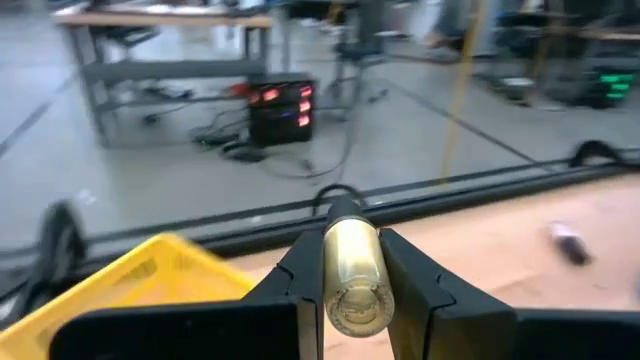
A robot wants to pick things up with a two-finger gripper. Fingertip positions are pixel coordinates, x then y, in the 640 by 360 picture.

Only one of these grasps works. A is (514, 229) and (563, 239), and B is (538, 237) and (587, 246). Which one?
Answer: B

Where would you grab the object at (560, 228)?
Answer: [[546, 220], [585, 272]]

